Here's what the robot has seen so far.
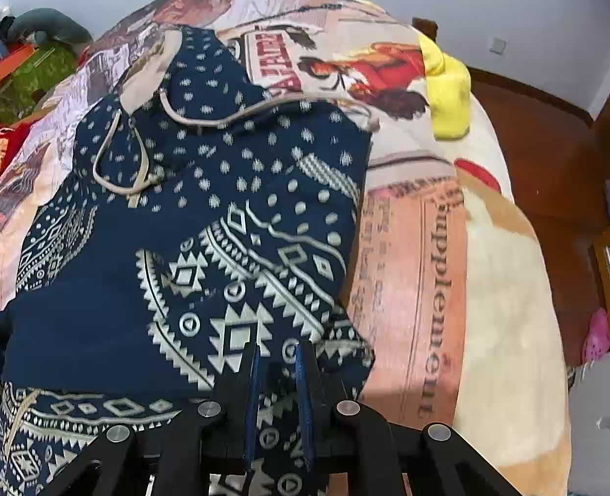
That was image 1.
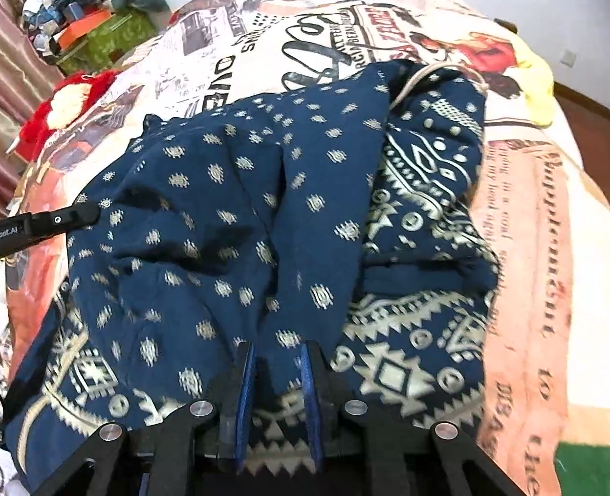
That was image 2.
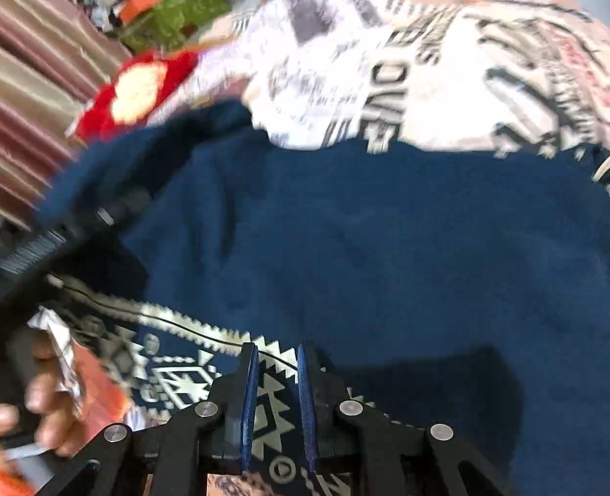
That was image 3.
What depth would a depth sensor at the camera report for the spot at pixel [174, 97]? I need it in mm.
403
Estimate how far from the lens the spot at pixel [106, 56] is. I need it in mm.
1105
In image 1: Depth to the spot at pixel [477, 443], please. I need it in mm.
130
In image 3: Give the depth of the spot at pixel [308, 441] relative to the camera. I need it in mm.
67
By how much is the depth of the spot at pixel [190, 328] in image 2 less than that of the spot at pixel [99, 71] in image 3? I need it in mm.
1005
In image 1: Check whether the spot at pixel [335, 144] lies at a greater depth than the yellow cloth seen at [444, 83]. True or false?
false
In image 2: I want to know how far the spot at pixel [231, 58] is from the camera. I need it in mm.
341
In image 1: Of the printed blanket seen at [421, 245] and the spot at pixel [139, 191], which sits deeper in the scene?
spot at pixel [139, 191]
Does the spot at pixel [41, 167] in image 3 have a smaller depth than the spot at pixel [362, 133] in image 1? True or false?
false
